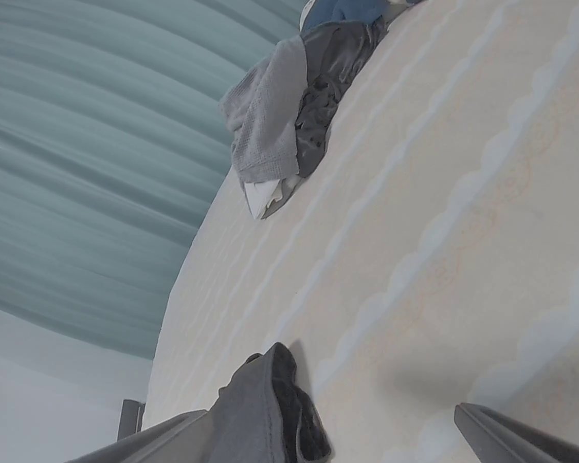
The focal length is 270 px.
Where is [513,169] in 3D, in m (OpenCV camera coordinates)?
(0.105, -0.035, 0.102)

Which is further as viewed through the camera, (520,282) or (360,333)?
(360,333)

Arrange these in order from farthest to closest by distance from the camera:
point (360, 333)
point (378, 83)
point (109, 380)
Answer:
point (109, 380) → point (378, 83) → point (360, 333)

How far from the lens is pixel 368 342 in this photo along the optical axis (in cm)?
13.6

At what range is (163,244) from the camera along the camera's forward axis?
1820mm

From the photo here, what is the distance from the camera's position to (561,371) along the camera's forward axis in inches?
2.03

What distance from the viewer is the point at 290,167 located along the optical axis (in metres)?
0.31

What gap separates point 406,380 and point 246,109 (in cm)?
35.6

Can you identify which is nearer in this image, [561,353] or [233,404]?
[561,353]

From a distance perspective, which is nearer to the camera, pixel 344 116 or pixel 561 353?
pixel 561 353

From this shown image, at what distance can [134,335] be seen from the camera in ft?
7.21

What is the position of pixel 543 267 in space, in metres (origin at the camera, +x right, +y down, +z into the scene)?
(0.096, 0.010, 0.074)

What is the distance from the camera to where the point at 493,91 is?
0.424 ft

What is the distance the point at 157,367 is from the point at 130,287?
3.951ft

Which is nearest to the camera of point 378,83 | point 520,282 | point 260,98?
point 520,282

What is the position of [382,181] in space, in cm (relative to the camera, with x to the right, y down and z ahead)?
(6.8, -3.8, 19.0)

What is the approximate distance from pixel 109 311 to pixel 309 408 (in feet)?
8.21

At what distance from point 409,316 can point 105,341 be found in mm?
2921

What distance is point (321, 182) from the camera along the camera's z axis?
0.938 ft

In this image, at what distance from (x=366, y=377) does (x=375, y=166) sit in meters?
0.16

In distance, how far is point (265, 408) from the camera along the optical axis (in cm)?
14.9

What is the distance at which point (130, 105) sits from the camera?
53.40 inches

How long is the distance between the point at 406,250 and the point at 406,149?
83mm
